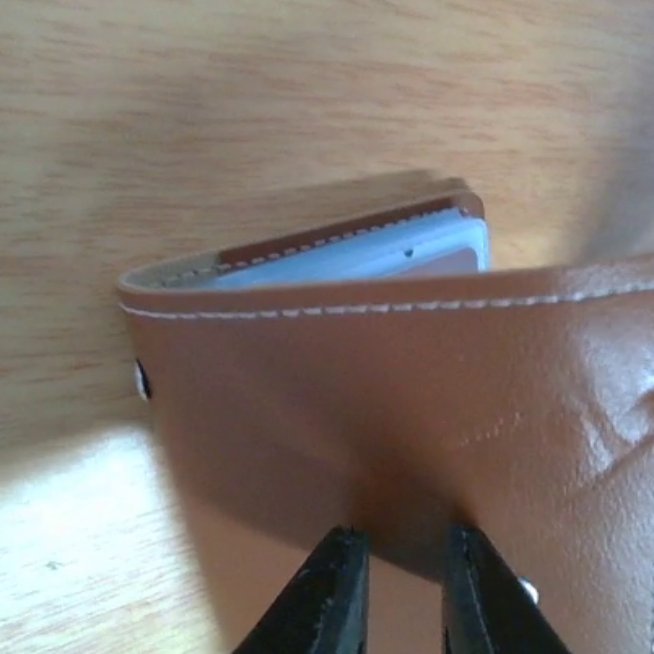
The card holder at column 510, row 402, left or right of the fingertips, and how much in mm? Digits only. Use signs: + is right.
+14
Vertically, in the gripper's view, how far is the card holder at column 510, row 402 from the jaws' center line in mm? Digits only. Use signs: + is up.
+27
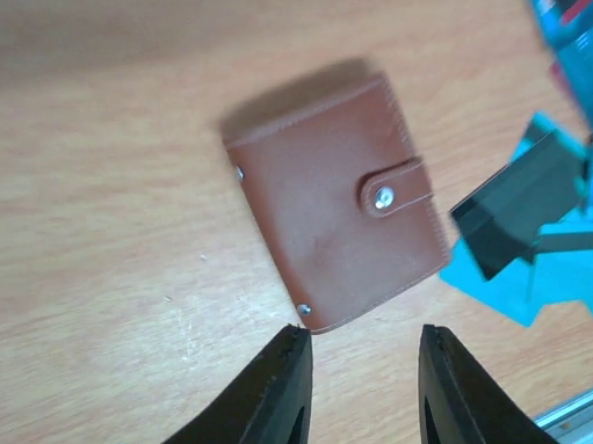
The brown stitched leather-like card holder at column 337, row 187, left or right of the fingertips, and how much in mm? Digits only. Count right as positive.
-14
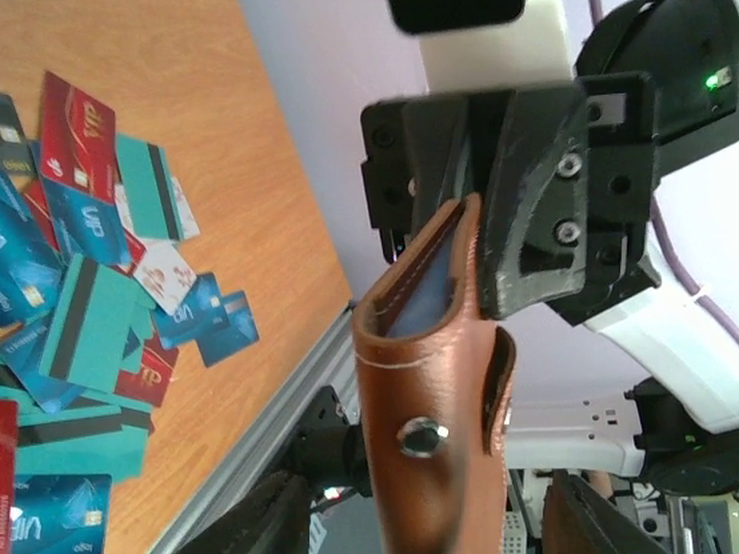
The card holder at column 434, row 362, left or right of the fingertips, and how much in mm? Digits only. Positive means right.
+1
